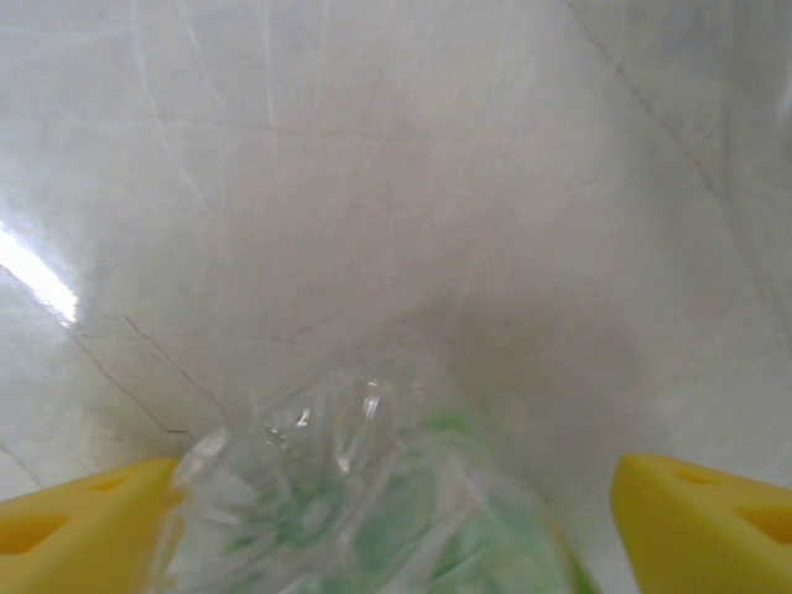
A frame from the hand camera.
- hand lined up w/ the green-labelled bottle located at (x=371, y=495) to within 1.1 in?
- Yep
